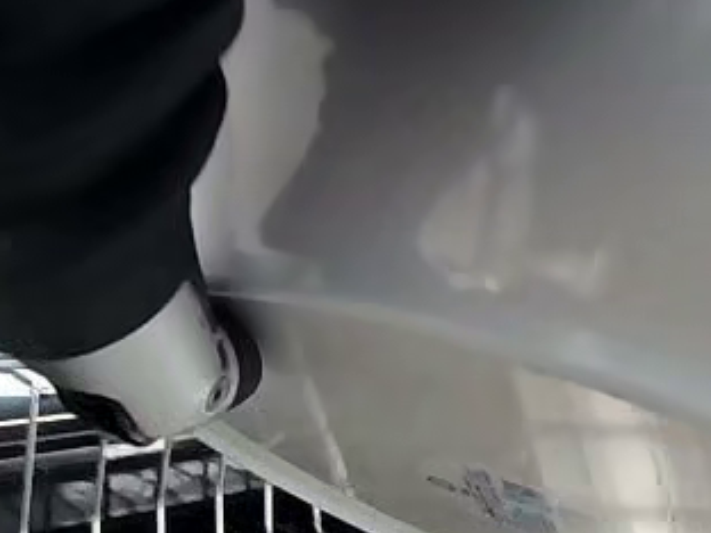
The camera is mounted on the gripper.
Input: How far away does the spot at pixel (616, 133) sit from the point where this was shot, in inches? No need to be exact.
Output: Approximately 3 in.
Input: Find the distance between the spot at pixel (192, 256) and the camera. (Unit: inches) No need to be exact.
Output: Approximately 4 in.
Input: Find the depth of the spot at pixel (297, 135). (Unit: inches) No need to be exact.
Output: Approximately 4 in.
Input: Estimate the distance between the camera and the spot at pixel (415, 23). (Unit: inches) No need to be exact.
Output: Approximately 3 in.
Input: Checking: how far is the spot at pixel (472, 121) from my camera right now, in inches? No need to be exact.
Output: Approximately 3 in.
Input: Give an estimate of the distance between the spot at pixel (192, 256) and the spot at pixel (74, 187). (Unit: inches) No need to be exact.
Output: Approximately 1 in.
